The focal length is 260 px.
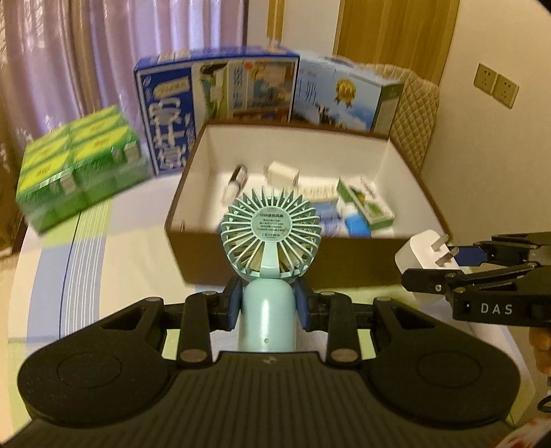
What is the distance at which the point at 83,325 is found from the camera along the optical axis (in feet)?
0.854

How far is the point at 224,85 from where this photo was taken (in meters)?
0.381

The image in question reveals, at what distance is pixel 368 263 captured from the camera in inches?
11.67

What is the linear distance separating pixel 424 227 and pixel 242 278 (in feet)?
0.993

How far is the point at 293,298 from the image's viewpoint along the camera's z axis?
135mm

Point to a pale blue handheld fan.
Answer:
[271,235]

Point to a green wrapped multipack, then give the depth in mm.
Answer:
[79, 162], 336 mm

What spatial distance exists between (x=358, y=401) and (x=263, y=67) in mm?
451

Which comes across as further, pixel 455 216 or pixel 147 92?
pixel 455 216

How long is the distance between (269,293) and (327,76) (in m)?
0.472

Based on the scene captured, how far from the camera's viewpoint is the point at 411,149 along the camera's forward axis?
0.794 metres

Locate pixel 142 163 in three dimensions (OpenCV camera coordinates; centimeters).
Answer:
(-24.7, -11.2, 42.6)

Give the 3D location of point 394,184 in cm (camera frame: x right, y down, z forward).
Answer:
(21.6, -7.1, 43.2)

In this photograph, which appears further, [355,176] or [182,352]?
[355,176]

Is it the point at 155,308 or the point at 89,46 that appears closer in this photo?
the point at 155,308

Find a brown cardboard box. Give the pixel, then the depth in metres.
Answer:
[345, 262], 0.292 metres

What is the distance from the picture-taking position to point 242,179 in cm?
45.5

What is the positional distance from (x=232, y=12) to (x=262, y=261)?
1.367 meters

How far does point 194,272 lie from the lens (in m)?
0.300

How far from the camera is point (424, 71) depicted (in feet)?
2.177
